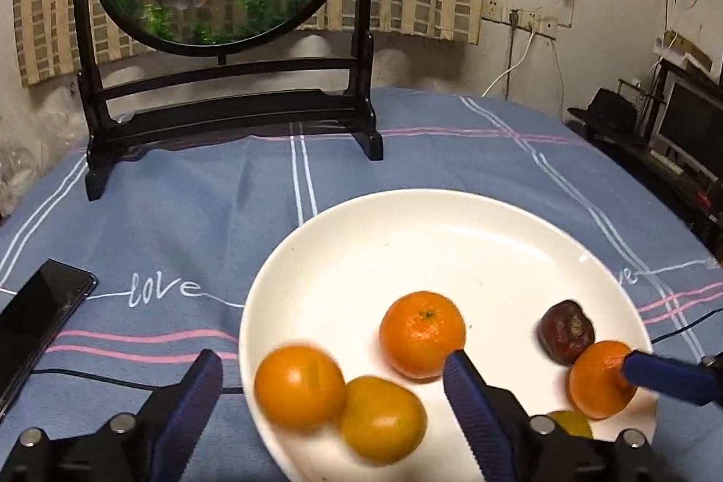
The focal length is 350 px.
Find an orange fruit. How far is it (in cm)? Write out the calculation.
Location: (421, 329)
Edges: (392, 367), (449, 299)
Apparent span = √((449 - 392)² + (367 - 299)²) = 89 px
Physical span ≈ 4.4 cm
Distance from the camera = focal length × physical span / apparent span = 350 × 4.4 / 89 = 17.3 cm
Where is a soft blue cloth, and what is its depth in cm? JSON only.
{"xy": [177, 239], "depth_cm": 26.0}
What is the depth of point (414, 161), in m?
0.386
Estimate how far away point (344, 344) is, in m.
0.195
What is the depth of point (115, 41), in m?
0.749
